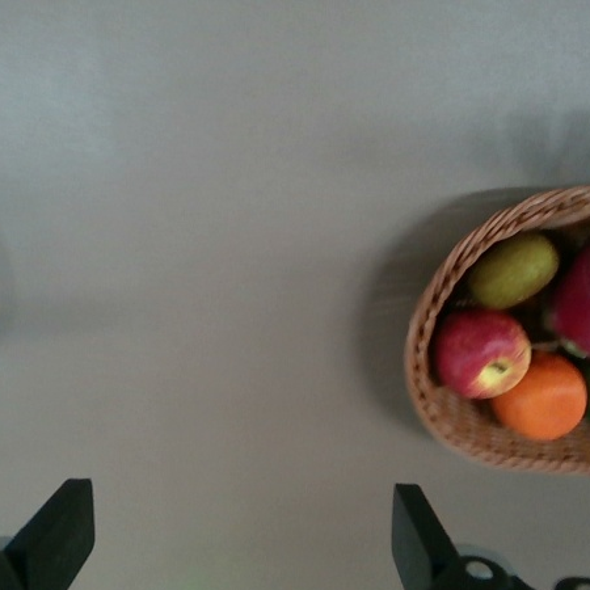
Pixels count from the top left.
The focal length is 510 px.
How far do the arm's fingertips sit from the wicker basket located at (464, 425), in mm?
331 millimetres

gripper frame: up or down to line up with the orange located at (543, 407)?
Down

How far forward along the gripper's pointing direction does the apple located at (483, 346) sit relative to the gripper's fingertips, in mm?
220 millimetres

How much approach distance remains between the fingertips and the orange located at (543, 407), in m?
0.237 metres

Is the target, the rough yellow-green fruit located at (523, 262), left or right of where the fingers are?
Right

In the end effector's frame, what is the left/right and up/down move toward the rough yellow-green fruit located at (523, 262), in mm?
191 millimetres right / 86 millimetres up

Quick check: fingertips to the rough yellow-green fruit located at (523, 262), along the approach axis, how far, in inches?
8.4 inches

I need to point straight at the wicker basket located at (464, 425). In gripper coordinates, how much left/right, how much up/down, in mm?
175 millimetres right / 54 millimetres down

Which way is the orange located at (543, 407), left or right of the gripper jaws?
Right

